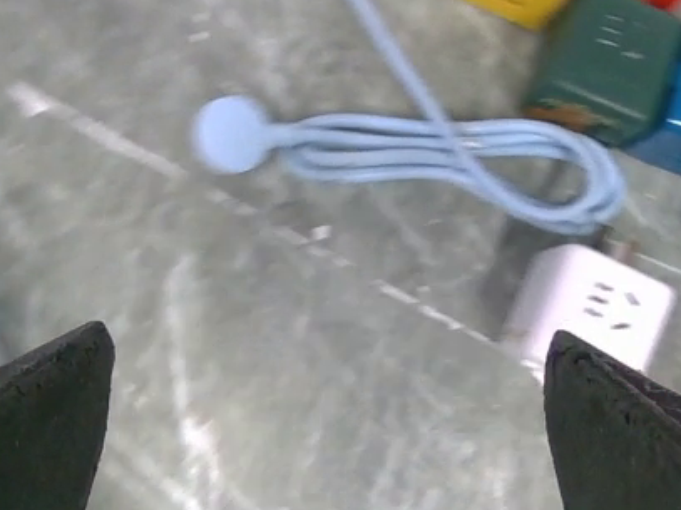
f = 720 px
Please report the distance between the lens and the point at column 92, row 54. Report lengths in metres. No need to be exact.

about 0.38 metres

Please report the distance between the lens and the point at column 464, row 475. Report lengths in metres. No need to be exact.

about 0.37 metres

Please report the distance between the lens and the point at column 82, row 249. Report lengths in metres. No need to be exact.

about 0.37 metres

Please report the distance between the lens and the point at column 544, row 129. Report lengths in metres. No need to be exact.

about 0.36 metres

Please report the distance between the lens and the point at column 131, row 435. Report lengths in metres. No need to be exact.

about 0.37 metres

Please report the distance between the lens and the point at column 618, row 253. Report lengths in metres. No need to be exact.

about 0.37 metres

